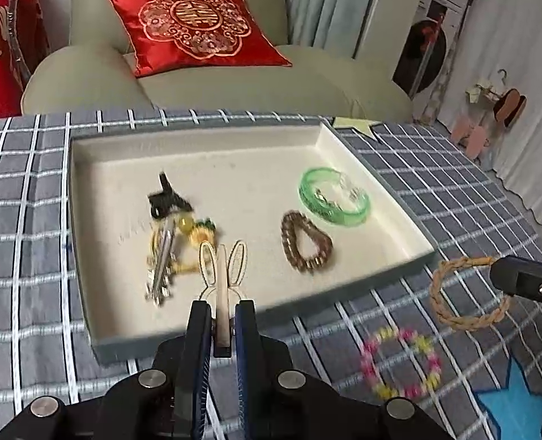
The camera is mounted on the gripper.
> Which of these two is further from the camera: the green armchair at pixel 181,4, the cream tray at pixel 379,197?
The farther one is the green armchair.
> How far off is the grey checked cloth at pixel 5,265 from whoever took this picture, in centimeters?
20.2 centimeters or so.
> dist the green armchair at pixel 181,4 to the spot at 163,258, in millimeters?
Roughly 851 millimeters in a straight line.
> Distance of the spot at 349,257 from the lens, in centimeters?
I'd say 30.0 centimeters.
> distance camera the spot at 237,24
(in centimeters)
Its depth is about 86.0 centimeters.
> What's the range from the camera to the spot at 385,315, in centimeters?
The depth is 26.6 centimeters.
